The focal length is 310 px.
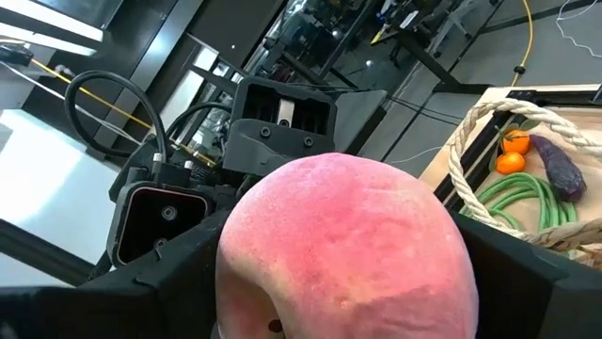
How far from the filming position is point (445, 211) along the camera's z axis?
82mm

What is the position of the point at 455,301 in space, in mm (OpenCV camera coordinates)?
(32, 29, 66)

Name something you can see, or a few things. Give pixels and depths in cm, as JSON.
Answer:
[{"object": "purple eggplant", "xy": [560, 165], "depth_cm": 43.5}, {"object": "pink fruit", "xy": [343, 246], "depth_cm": 7.0}]

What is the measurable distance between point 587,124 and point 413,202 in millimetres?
551

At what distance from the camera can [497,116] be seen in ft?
1.994

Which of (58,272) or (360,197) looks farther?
(58,272)

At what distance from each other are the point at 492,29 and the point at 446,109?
80.0cm

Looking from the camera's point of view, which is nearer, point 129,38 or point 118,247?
point 118,247

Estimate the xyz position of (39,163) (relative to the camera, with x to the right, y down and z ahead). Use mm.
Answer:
(-2533, -55, 2865)

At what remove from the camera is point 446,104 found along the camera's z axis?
2467mm

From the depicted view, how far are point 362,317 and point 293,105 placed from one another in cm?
13.7

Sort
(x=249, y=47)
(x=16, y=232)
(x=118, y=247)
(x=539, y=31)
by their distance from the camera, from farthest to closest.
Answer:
(x=249, y=47) → (x=539, y=31) → (x=16, y=232) → (x=118, y=247)

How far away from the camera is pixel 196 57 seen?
3.239m

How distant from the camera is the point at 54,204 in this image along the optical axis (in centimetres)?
277.3

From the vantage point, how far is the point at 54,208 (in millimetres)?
2761

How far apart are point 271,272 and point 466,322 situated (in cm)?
4.4

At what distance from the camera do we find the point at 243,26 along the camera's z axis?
125.44 inches

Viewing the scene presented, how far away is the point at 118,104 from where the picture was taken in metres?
3.144
